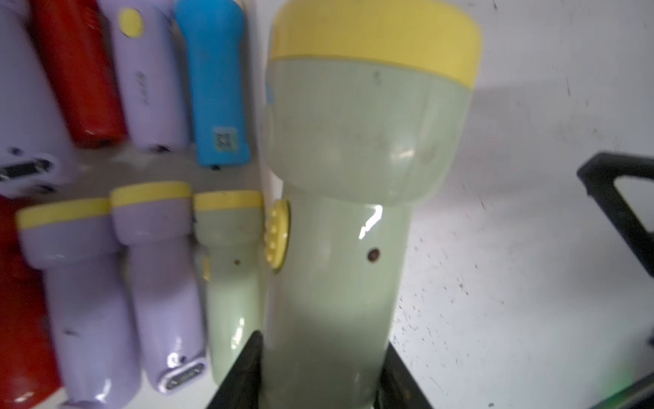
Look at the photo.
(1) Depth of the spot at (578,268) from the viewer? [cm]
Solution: 30.3 cm.
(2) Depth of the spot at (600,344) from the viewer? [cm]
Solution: 30.5 cm.
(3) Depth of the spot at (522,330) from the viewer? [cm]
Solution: 27.6 cm.
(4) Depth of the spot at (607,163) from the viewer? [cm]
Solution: 13.7 cm.
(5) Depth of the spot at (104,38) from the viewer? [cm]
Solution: 16.0 cm.
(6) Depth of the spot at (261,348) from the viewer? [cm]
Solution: 8.7 cm.
